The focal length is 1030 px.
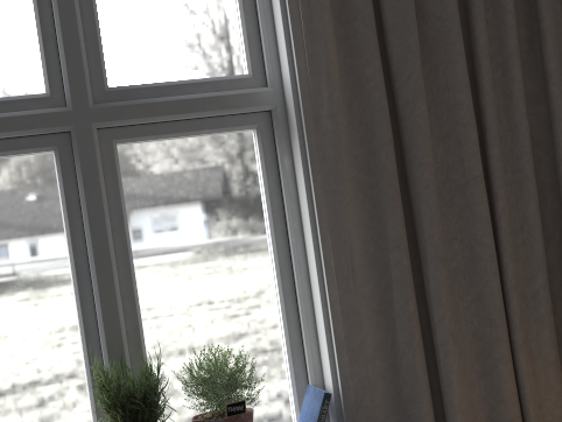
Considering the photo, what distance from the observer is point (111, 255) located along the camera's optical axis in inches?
100

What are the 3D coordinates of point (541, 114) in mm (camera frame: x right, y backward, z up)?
(680, -2738, 249)

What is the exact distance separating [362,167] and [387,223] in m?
0.15

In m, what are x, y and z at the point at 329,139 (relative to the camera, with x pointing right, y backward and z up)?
(0.12, -2.54, 0.17)

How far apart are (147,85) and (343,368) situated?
87 cm

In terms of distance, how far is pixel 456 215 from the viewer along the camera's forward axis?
8.56 ft

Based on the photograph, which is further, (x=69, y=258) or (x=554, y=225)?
(x=554, y=225)

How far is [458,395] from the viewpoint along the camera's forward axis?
250 cm

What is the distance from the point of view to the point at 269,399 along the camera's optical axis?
268 centimetres

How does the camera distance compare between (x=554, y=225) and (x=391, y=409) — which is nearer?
(x=391, y=409)

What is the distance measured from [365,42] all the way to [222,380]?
896 mm

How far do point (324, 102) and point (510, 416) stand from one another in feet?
2.97

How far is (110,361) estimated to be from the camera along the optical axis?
8.15 ft

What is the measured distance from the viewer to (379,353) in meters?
2.55

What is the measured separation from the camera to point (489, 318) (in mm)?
2581

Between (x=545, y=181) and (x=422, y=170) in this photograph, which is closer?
(x=422, y=170)

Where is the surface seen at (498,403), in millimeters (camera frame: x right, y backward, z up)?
(543, -2569, -482)

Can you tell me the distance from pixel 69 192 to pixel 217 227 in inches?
15.3

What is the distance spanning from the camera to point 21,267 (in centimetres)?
253

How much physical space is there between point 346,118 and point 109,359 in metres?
0.83

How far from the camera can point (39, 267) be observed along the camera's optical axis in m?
2.55
